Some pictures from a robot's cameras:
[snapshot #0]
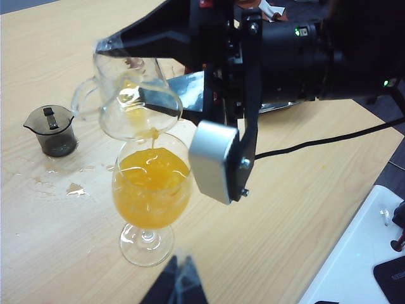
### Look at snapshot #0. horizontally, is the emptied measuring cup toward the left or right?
left

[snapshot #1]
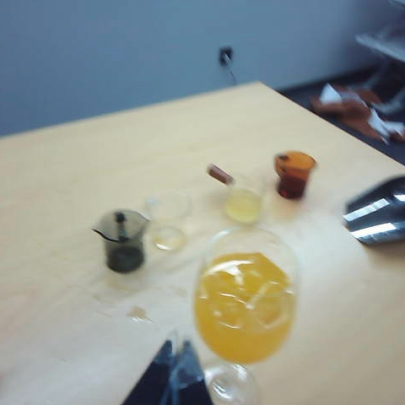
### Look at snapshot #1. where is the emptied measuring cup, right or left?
left

